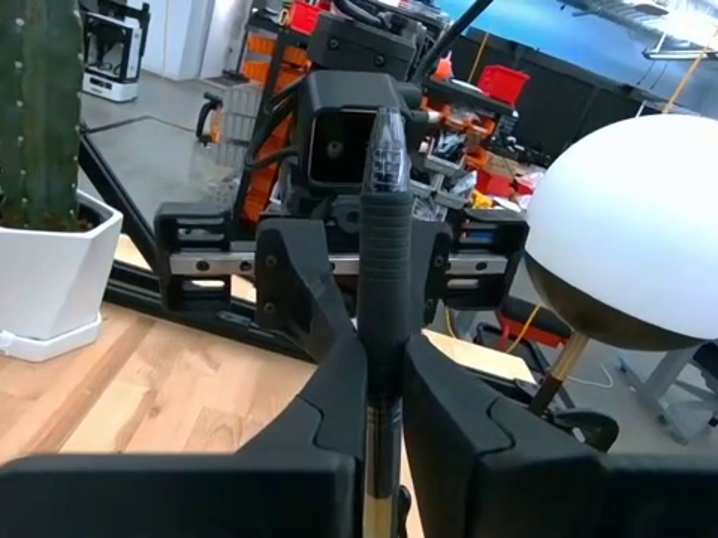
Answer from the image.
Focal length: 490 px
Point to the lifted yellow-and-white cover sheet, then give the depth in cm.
not in the image
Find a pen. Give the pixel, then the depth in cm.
<383, 195>, 9.3 cm
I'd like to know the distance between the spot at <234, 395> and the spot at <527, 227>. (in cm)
37.6 cm
